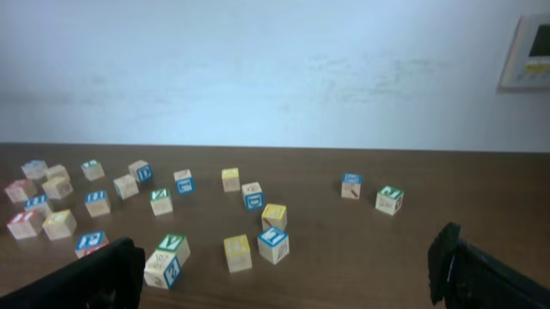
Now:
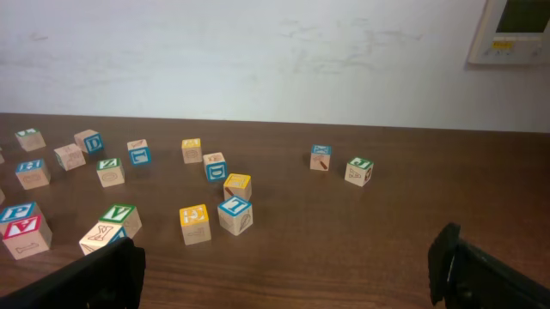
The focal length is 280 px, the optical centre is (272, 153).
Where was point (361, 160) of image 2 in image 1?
[391, 190]
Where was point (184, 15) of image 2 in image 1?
[222, 55]
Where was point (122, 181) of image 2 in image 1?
[171, 210]
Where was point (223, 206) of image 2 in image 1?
[262, 237]
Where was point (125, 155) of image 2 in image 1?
[172, 185]
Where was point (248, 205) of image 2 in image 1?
[285, 236]
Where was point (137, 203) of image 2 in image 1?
[186, 233]
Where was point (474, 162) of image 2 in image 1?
[511, 189]
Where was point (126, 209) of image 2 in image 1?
[178, 238]
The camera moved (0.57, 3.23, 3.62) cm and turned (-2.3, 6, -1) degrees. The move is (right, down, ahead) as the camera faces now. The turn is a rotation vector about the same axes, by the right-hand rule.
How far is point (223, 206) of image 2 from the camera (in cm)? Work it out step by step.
In image 1: (262, 237)
Lens distortion: small
With the camera's turn undone = (262, 237) rotated by (2.3, -6, 1) degrees = (231, 225)
Shift in y = 225 - 206 = 19 px
Pixels from centre = 225 - 153 = 72 px
Depth = (focal length * move down - pixels from centre * move ahead) / shift = (280 * 3.23 - 72 * 3.62) / 19 = (904.4 - 260.64) / 19 = 643.76 / 19 = 33.9 cm
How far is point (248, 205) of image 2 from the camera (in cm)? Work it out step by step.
In image 1: (285, 236)
Lens distortion: small
With the camera's turn undone = (285, 236) rotated by (2.3, -6, 1) degrees = (254, 224)
Shift in y = 224 - 205 = 19 px
Pixels from centre = 224 - 153 = 71 px
Depth = (focal length * move down - pixels from centre * move ahead) / shift = (280 * 3.23 - 71 * 3.62) / 19 = (904.4 - 257.02) / 19 = 647.38 / 19 = 34.1 cm
